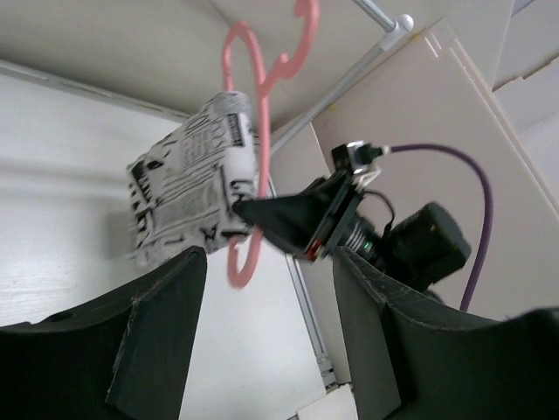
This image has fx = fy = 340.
Which is farther away in this picture, the surface at <26, 75> or the surface at <491, 178>?
the surface at <491, 178>
Need to know the nearer one: the surface at <190, 297> or the surface at <546, 279>.
the surface at <190, 297>
distance from camera to the surface at <450, 161>?
83.1 centimetres
what depth is the surface at <403, 311> at
7.6 centimetres
